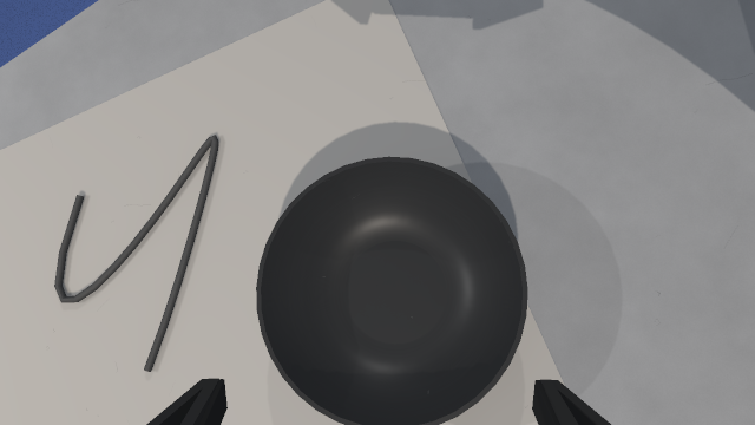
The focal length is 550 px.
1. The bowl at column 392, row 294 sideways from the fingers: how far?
0.8 cm right
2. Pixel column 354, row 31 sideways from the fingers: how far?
1.9 cm left
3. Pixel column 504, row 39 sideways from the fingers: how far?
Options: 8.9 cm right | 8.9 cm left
8.9 cm right
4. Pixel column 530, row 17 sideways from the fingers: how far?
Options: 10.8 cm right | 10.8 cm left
10.8 cm right
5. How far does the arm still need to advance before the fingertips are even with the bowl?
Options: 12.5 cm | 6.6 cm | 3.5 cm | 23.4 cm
23.4 cm
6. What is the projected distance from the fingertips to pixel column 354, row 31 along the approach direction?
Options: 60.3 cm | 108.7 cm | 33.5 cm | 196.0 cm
33.5 cm
